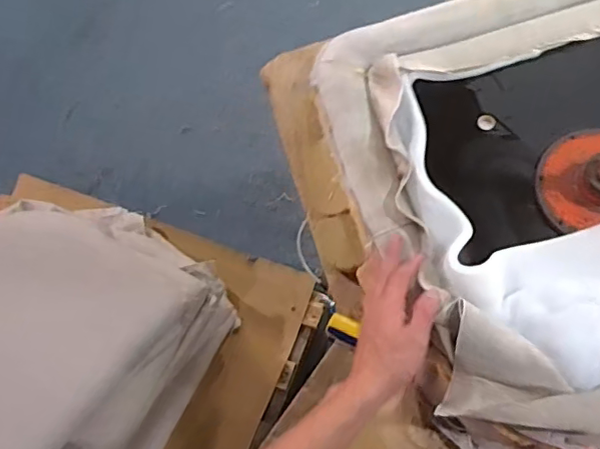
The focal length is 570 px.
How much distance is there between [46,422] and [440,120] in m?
1.000

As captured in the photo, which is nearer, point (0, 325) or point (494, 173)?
point (494, 173)

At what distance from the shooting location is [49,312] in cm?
129.4

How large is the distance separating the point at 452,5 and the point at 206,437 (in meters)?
1.294

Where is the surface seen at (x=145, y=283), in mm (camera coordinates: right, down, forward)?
(-324, 126, 1326)

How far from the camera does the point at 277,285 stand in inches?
64.06

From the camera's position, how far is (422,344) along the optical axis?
0.525m

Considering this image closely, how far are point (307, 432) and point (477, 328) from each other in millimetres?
180

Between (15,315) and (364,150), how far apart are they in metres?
0.927

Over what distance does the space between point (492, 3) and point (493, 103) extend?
0.450 ft

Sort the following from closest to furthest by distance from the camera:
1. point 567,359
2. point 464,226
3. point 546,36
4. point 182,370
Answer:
1. point 567,359
2. point 464,226
3. point 546,36
4. point 182,370

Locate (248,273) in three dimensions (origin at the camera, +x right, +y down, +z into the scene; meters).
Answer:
(-0.131, 0.134, 1.638)

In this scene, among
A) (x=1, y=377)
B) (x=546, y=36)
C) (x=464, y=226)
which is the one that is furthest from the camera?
(x=1, y=377)

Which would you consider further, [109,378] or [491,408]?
[109,378]

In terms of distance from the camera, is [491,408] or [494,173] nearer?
[491,408]

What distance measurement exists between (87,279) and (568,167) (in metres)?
1.046

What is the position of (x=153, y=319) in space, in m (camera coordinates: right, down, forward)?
(-0.295, 0.198, 1.276)

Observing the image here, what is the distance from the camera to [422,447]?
2.074ft

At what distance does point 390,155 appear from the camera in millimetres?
667

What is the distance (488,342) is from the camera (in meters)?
0.522

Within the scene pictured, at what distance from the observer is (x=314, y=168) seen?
72.6 centimetres

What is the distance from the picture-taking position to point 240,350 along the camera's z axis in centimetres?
163.6

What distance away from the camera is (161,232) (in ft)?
5.530
